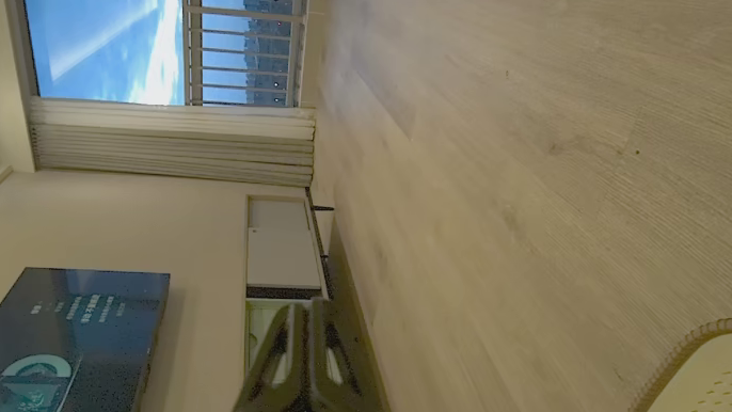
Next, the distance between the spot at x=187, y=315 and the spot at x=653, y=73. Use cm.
220.8 cm

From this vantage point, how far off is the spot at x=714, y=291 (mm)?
624 mm

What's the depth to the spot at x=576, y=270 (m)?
0.866 m

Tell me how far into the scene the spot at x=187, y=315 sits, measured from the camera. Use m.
2.438 m

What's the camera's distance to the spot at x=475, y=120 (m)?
1.267 m

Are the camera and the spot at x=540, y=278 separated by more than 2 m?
No

